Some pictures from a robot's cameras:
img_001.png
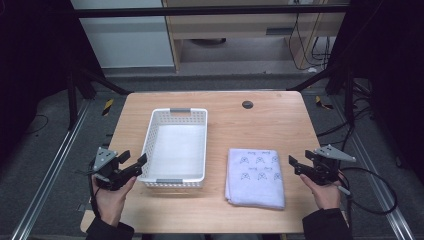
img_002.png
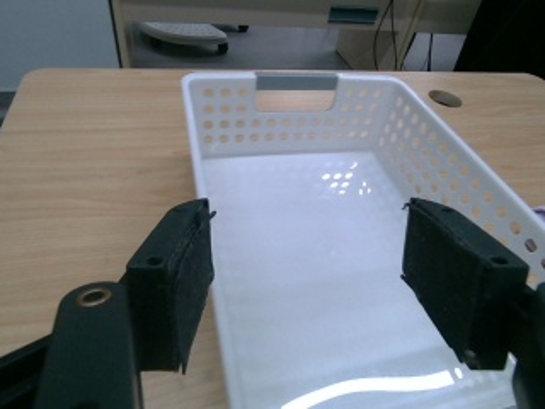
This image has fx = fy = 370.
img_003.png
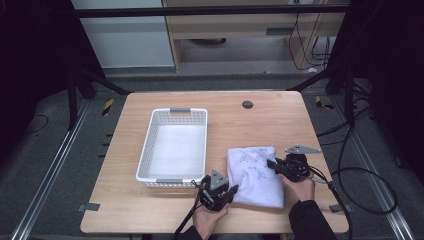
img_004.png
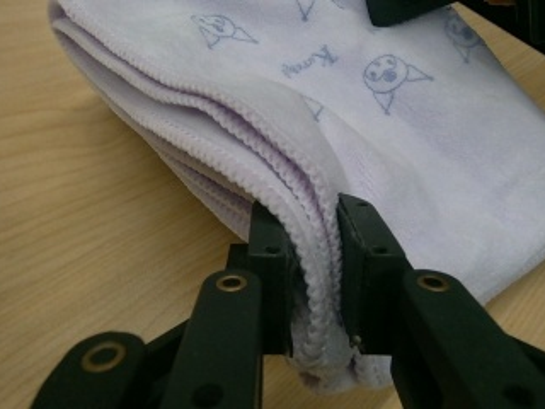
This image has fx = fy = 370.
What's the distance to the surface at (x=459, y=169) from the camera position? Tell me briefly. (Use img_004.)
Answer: 15.8 cm, roughly.
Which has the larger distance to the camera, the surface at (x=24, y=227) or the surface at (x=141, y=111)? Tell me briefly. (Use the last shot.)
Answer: The surface at (x=24, y=227) lies farther out.
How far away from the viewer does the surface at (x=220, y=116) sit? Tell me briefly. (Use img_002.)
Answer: I'd estimate 33.7 cm.
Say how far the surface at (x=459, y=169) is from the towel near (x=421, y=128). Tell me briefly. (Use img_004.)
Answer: Looks like 2.4 cm.
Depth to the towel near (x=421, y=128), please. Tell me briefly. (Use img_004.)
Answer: I'd estimate 16.2 cm.
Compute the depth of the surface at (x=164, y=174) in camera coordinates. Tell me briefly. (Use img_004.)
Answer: Estimated at 16.7 cm.
